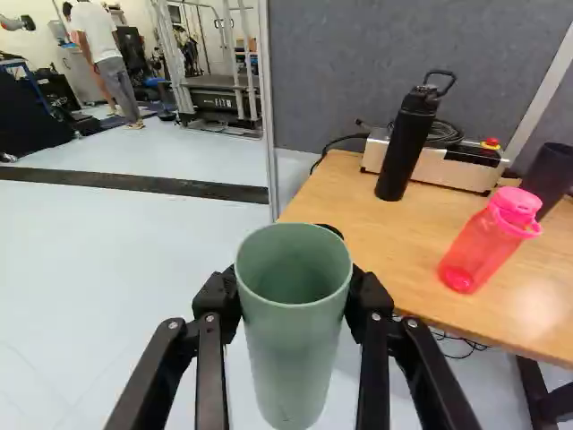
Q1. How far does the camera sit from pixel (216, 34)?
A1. Roughly 551.9 centimetres.

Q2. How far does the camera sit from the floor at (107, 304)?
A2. Roughly 106.4 centimetres.

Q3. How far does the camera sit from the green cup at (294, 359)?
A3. Roughly 13.0 centimetres.

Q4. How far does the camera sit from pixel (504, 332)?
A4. Roughly 29.7 centimetres.

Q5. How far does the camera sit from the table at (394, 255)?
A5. Roughly 41.1 centimetres.

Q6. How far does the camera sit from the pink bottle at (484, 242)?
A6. Roughly 28.7 centimetres.

